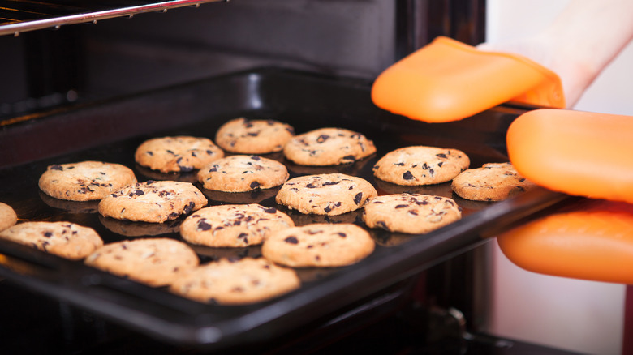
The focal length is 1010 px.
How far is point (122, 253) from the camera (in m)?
0.584
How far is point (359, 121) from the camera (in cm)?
81.6
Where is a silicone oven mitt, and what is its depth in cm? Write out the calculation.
Location: (462, 82)
Opposite edges: (373, 85), (560, 80)
Size in pixels = √((560 - 373)² + (85 - 80)²) = 187 px
True size ≈ 13.6 cm
Depth = focal length · true size / size in pixels = 1010 · 13.6 / 187 = 73.5 cm
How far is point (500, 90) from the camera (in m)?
0.726
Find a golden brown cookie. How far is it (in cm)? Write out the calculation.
Location: (236, 282)
Opposite edges: (171, 285), (298, 277)
Size in pixels = √((298 - 171)² + (285 - 277)²) = 127 px
True size ≈ 6.8 cm
Depth = focal length · true size / size in pixels = 1010 · 6.8 / 127 = 54.1 cm
